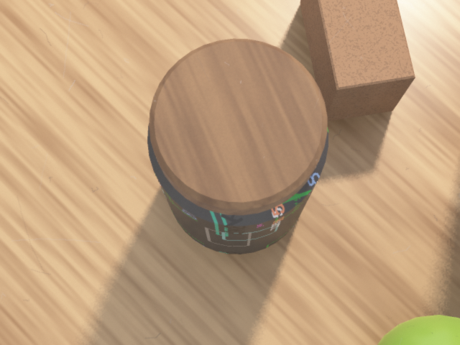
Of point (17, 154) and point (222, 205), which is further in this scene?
point (17, 154)

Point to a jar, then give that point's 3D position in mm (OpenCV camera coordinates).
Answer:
(237,143), at (3, -10, 242)

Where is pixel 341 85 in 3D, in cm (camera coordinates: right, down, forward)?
(4.7, -3.7, 31.0)

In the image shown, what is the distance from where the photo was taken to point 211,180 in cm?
24.0

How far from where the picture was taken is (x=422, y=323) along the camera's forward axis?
294 millimetres

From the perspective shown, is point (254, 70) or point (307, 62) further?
point (307, 62)

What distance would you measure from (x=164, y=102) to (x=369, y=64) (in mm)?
108

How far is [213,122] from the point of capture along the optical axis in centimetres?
24.4

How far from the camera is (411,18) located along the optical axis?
0.37 m

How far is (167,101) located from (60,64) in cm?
13.6

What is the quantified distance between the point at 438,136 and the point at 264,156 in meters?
0.14

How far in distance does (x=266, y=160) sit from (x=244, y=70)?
32 mm

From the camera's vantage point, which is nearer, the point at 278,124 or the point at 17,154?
the point at 278,124

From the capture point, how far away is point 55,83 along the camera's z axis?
0.36 meters

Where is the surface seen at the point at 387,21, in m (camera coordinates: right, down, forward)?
(0.068, -0.066, 0.317)

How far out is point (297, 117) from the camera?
0.802ft

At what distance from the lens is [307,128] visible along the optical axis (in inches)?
9.59

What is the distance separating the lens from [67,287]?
33.7 centimetres
